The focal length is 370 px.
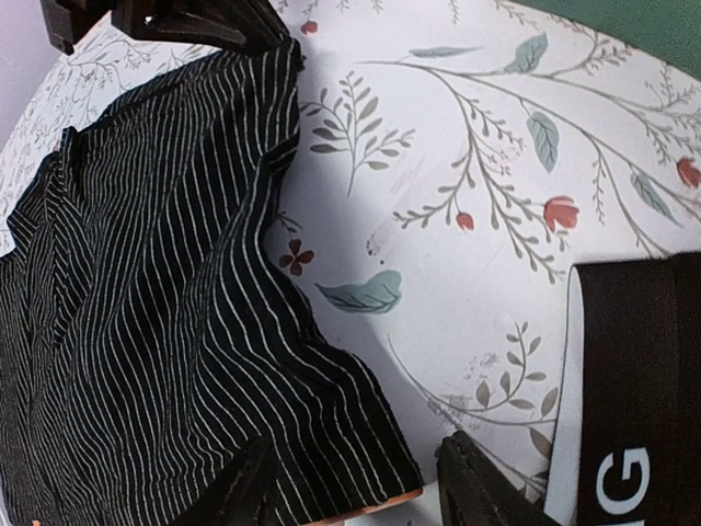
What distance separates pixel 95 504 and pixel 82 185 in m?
0.184

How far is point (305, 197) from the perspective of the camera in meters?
0.133

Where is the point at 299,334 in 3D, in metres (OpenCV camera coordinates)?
(-0.016, 0.022, 0.107)

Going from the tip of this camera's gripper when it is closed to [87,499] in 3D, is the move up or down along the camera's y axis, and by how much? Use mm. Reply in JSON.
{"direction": "down", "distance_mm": 68}

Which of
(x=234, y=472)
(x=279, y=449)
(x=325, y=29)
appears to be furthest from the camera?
(x=325, y=29)

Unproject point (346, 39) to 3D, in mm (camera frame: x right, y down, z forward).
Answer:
(-3, -99, 149)

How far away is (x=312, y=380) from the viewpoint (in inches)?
4.07

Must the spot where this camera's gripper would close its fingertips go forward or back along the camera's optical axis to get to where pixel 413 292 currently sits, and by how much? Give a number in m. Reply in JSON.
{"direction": "forward", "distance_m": 0.018}

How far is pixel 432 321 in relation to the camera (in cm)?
10.7

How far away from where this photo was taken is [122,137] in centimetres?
19.0

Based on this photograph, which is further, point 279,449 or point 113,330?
point 113,330

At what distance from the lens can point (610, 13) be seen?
0.094m

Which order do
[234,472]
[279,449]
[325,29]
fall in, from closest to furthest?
1. [234,472]
2. [279,449]
3. [325,29]

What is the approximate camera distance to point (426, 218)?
0.115 meters

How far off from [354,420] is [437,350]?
31mm

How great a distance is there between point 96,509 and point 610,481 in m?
0.213

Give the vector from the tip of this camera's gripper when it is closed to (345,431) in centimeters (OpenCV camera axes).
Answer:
(-0.3, -0.5, 0.4)

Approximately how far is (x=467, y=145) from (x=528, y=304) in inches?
2.18

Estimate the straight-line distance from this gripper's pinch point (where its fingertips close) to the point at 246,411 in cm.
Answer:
3.7

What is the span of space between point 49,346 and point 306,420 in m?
0.174

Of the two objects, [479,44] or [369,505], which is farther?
[479,44]

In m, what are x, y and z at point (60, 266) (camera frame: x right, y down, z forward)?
(-0.177, 0.004, 0.178)

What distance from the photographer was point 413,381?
104 mm

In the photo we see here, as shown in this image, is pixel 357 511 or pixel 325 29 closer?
pixel 357 511

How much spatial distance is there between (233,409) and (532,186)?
4.60 inches

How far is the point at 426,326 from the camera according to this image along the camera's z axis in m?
0.107

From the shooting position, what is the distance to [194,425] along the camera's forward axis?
0.114 m
